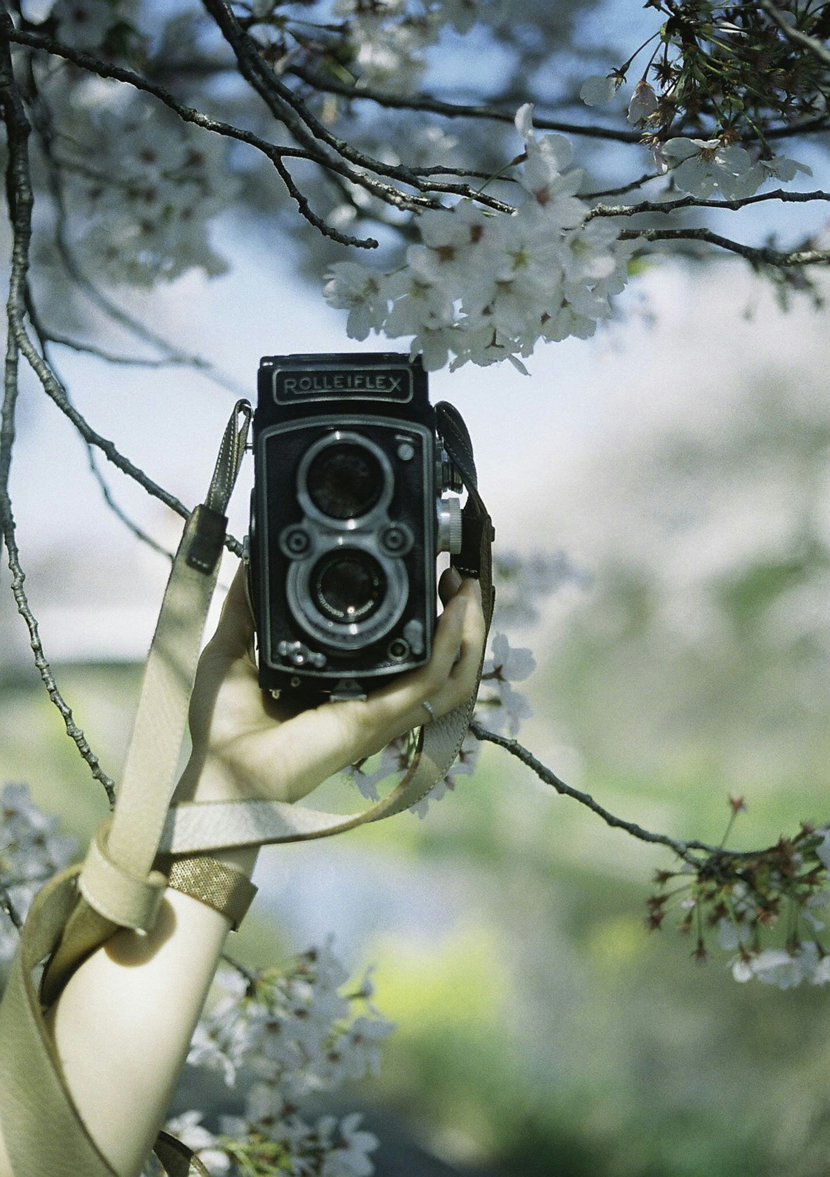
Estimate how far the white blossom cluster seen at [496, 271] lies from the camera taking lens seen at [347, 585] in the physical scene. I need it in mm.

148 mm

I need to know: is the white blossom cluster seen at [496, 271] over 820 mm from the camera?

no

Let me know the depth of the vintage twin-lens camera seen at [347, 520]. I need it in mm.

663 mm

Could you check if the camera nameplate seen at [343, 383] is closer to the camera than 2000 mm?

yes

